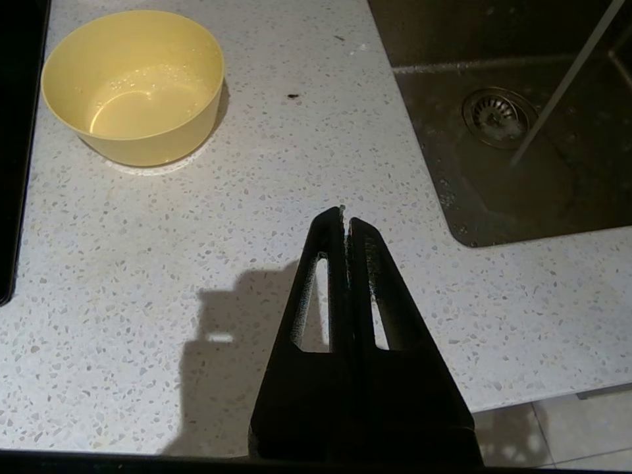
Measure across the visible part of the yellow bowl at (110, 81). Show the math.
True size ≈ 12.5 cm
Endpoints: (44, 68), (219, 103)
Size in pixels = √((219 − 44)² + (103 − 68)²) = 178 px
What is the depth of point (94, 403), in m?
0.25
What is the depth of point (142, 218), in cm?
30.2
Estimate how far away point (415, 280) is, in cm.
29.4
